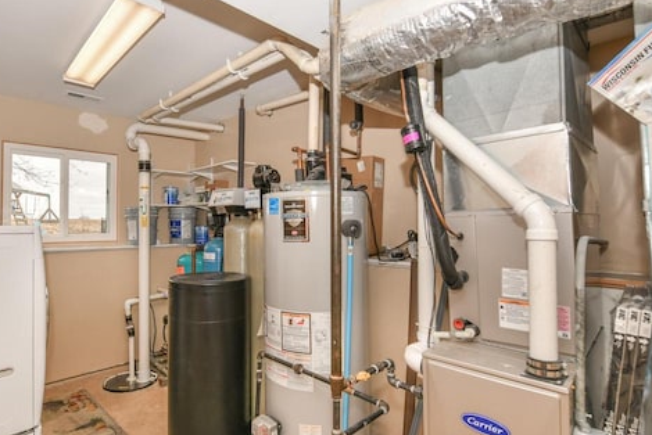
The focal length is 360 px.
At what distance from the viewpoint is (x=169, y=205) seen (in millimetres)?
3536

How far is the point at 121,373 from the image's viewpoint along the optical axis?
3.38 metres

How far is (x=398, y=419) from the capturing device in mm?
2165

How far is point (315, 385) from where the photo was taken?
1.82 metres

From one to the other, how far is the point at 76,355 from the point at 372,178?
10.7 ft

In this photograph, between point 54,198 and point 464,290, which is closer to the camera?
point 464,290

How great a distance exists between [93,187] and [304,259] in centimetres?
288

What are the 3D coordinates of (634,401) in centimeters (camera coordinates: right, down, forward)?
(101, 61, 129)

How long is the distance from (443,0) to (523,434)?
1436 mm

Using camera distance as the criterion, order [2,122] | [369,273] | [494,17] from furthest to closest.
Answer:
1. [2,122]
2. [369,273]
3. [494,17]

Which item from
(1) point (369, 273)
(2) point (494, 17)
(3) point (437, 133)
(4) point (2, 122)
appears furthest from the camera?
(4) point (2, 122)

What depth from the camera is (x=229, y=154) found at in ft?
12.2

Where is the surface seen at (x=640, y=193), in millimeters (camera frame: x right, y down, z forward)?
(1391, -106, 1758)

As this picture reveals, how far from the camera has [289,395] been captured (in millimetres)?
1866

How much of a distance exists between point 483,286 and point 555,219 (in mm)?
358

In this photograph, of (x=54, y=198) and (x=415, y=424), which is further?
(x=54, y=198)

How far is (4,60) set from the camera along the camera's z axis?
2240 millimetres

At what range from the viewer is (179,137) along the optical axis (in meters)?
3.95

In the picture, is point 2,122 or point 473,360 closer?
point 473,360

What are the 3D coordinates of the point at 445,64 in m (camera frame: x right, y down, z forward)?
(0.52, -0.69, 1.68)

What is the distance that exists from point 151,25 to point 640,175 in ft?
8.24

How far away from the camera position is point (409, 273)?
2.12m

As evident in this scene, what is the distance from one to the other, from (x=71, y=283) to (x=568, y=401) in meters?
3.79
